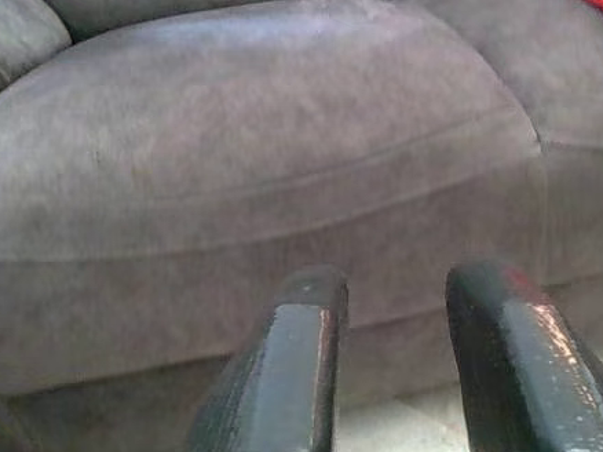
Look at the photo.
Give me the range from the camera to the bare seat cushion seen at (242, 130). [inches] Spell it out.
Eighteen inches.
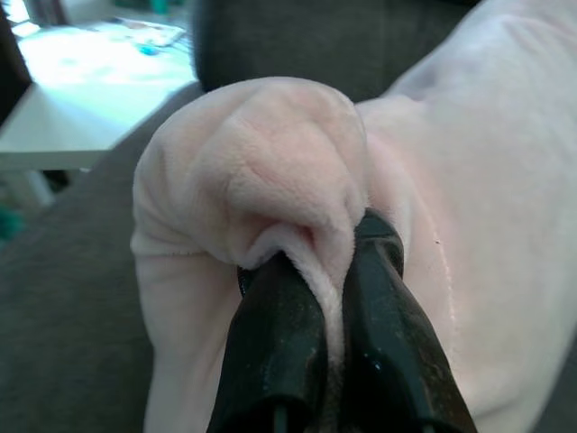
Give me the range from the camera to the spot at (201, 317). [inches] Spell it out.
Five inches.
